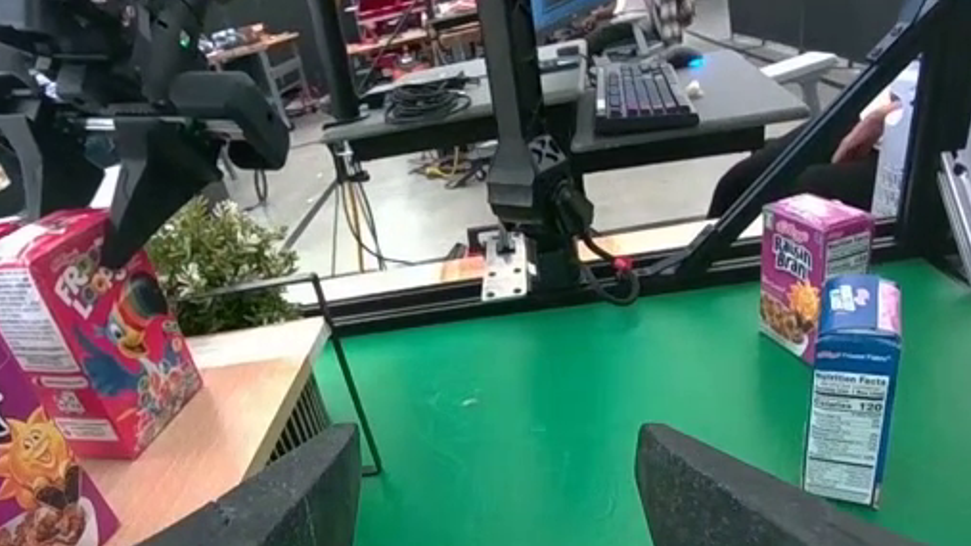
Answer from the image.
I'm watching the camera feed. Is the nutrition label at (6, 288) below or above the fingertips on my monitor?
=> Above.
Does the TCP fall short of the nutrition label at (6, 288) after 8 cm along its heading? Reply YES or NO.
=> YES.
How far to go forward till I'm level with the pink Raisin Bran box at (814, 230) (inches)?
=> 14.3 in forward.
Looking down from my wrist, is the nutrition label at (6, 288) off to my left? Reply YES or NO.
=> YES.
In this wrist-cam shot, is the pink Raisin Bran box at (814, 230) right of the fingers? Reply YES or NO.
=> YES.
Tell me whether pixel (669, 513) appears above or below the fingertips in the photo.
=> Below.
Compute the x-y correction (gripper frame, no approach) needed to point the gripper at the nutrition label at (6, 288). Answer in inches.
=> 8.5 in left, 0.8 in down.
